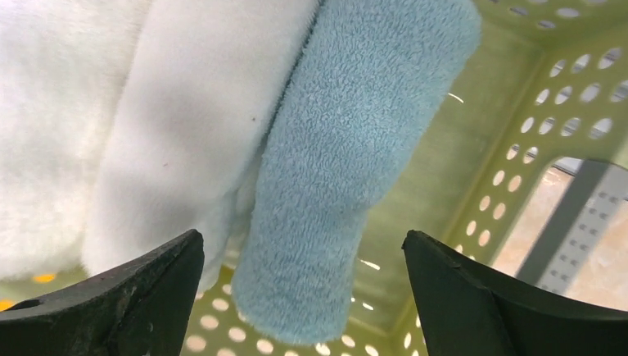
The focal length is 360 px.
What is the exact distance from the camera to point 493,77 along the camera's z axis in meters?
0.194

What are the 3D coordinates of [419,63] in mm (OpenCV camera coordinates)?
(41, -44, 137)

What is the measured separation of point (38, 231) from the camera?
0.142 meters

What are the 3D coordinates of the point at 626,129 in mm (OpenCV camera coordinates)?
(107, -17, 119)

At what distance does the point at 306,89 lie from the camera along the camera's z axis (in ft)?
0.472

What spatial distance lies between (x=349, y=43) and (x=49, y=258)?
152 mm

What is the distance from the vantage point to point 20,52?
0.405 feet

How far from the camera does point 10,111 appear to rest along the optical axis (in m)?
0.127

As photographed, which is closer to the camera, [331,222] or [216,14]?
[216,14]

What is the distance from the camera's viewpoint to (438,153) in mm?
203

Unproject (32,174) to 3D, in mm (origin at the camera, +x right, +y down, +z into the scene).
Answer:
(-109, -1, 136)

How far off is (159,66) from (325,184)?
0.262ft

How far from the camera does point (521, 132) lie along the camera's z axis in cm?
18.2

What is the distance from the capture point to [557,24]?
0.539ft

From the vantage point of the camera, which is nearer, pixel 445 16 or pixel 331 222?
pixel 445 16

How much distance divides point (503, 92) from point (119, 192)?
0.200 metres

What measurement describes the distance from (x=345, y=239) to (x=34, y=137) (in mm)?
129

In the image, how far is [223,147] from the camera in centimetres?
14.5

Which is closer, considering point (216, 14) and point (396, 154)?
point (216, 14)

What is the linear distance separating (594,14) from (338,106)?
11.3cm

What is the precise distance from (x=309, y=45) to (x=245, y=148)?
5.0 cm
